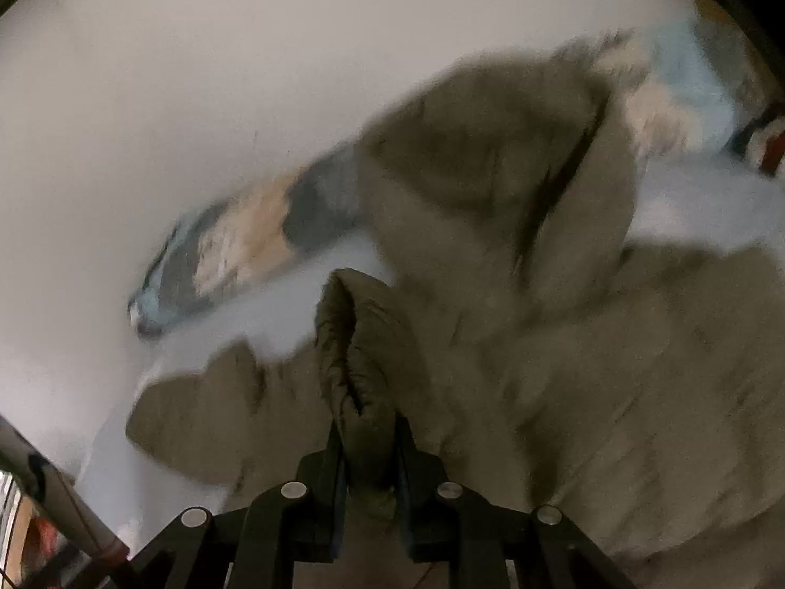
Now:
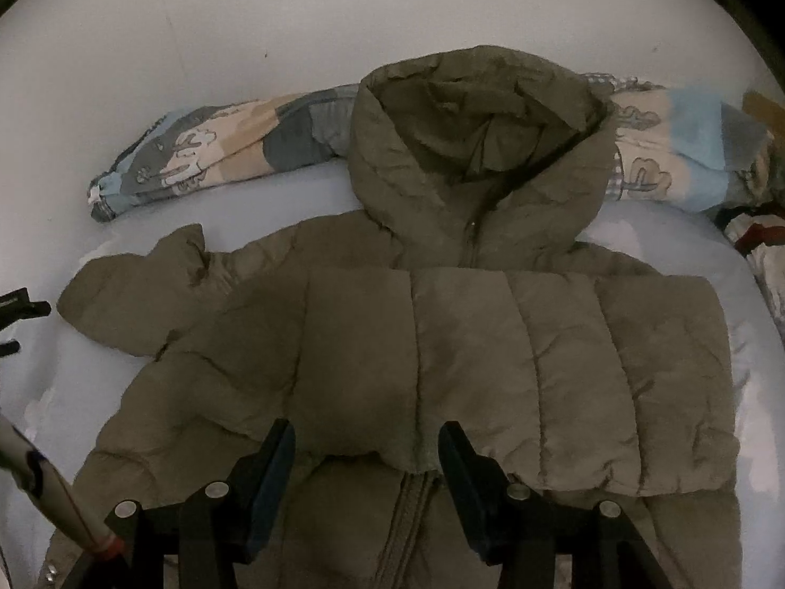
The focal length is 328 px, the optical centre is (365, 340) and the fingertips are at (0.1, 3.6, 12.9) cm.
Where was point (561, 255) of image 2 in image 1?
[615, 273]
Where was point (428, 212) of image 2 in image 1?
[467, 272]
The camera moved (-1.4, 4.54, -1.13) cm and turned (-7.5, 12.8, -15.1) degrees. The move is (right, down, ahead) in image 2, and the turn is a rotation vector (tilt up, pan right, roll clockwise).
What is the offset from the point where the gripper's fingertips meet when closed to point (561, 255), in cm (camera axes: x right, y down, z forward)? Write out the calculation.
Same point in image 1: (615, 273)
Lens distortion: too large to triangulate
Depth by eye: about 27.2 cm
Right of the camera: about 19.2 cm
Down from the camera: about -8.3 cm
From the fingertips = (right, down, depth) - fingertips = (19.2, -8.3, 27.2) - (0.1, 3.6, 12.9) = (19.1, -11.9, 14.3) cm
Between the fingers? no
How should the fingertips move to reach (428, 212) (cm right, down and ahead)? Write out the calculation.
Same point in image 1: (467, 272)
Lens distortion: too large to triangulate
Depth by eye: about 31.7 cm
Right of the camera: about 6.5 cm
Down from the camera: about -13.2 cm
From the fingertips = (right, down, depth) - fingertips = (6.5, -13.2, 31.7) - (0.1, 3.6, 12.9) = (6.4, -16.8, 18.8) cm
Between the fingers? no
